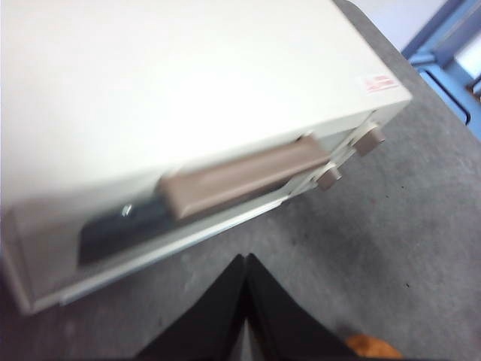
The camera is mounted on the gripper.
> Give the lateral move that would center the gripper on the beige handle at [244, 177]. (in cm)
left 0.2
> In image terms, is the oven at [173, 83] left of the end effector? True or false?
true
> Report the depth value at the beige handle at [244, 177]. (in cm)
22.3
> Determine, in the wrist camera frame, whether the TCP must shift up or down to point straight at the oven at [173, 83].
up
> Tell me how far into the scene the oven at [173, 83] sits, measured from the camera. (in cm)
22.2
